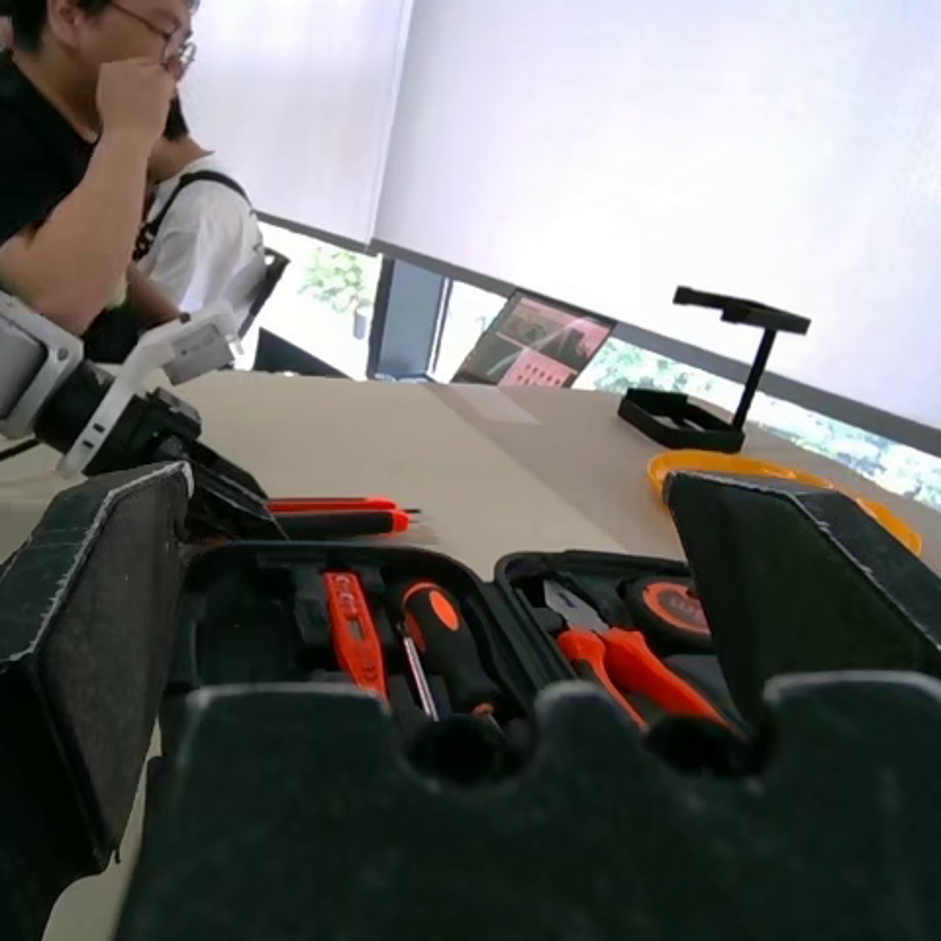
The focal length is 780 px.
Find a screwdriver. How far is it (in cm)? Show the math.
Pixel: (438, 628)
Edge pixels: (431, 662), (474, 637)
Apparent size = sqrt((474 - 431)**2 + (662 - 637)**2) = 50 px
Physical size ~ 2.2 cm
Distance from the camera = focal length * physical size / apparent size = 780 * 2.2 / 50 = 34.3 cm
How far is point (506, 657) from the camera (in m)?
0.32
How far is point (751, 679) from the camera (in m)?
0.08
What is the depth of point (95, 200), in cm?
75.9
